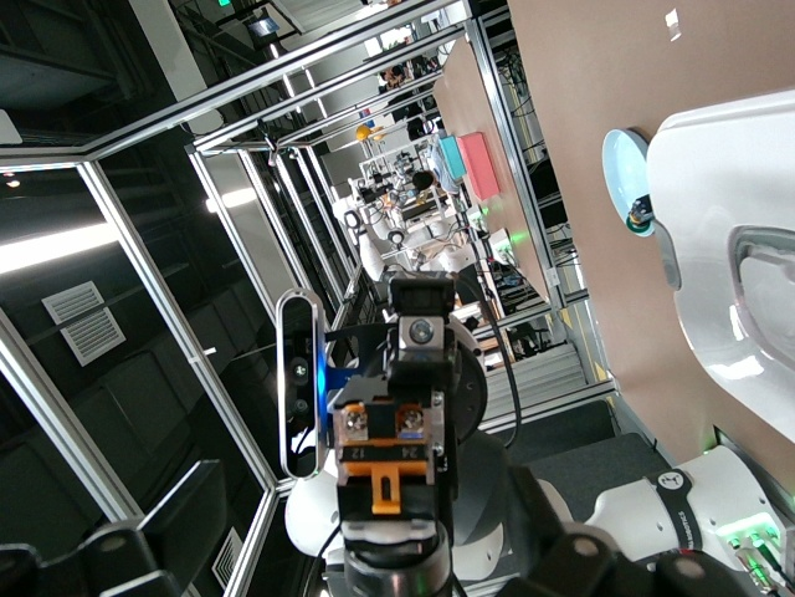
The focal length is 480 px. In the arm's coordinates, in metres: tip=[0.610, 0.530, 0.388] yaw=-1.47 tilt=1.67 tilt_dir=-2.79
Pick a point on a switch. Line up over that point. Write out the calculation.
Switch: at (395, 454)
Where the gripper would land: (435, 454)
Gap right in the picture ≈ -0.009 m
Gap up in the picture ≈ 0.007 m
Picture right, in the arm's axes = (cos(yaw), sin(yaw)) = (cos(-1.47), sin(-1.47)) = (0.101, -0.995)
Picture up, in the arm's axes = (-sin(yaw), cos(yaw)) = (0.995, 0.101)
Move = gap right · picture right + gap up · picture up = -0.009 · (0.101, -0.995) + 0.007 · (0.995, 0.101) = (0.006, 0.010) m
Target = tip + move = (0.610, 0.530) + (0.006, 0.010) = (0.616, 0.540) m
Length of the move = √(0.006² + 0.010²) = 0.012 m
Already lined up (within 0.02 m)? 0.012 < 0.02, so yes
